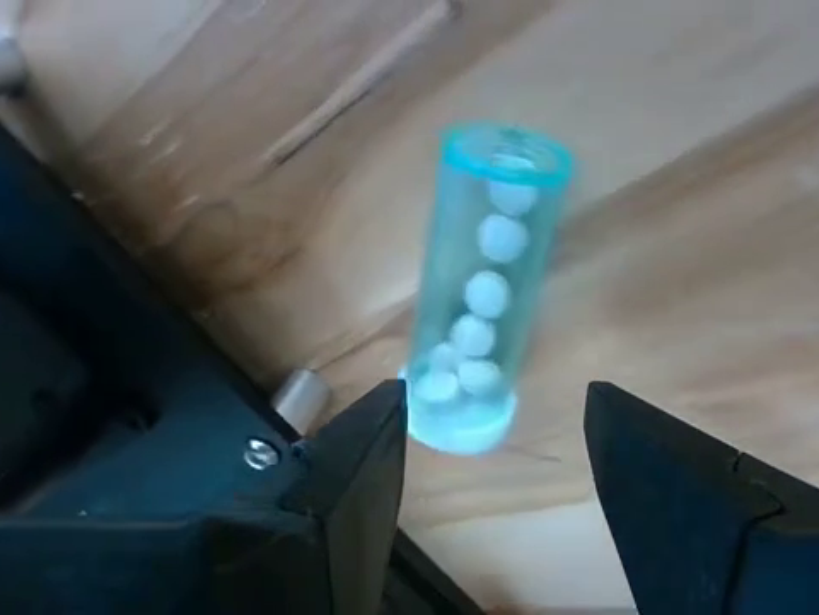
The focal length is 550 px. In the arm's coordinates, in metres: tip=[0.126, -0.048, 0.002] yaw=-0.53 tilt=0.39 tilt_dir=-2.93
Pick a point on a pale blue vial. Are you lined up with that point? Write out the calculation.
Pale blue vial: pixel (482, 289)
Where the gripper would land: (526, 348)
Error right in the image ≈ -0.010 m
Error up in the image ≈ 0.015 m
Image right, in the arm's axes = (cos(yaw), sin(yaw)) = (cos(-0.53), sin(-0.53)) = (0.863, -0.506)
Image up, in the arm's axes = (-sin(yaw), cos(yaw)) = (0.506, 0.863)
Move = error right × image right + error up × image up = -0.010 × (0.863, -0.506) + 0.015 × (0.506, 0.863) = (-0.001, 0.018) m
Goal = tip + move = (0.126, -0.048) + (-0.001, 0.018) = (0.125, -0.030) m
Distance to move = √((-0.001)² + 0.018²) = 0.018 m
Lined up (within 0.02 m)? 0.018 < 0.02, so yes
